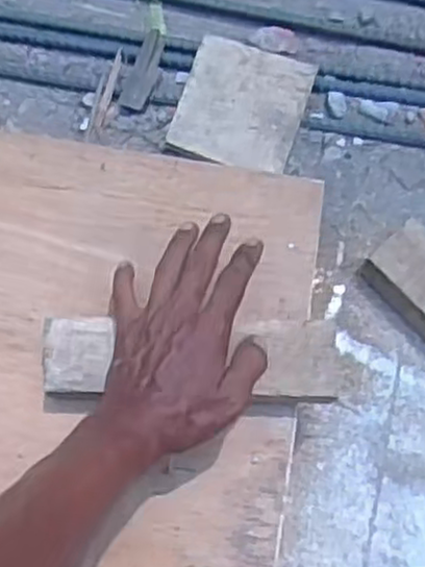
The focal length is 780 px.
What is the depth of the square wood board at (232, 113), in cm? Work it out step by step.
Endpoints: (183, 87), (299, 125)
True size ≈ 10.7 cm
Size in the image = sqrt((299 - 183)^2 + (125 - 87)^2) = 122 px
Depth = focal length * true size / size in the image = 780 * 10.7 / 122 = 68.4 cm
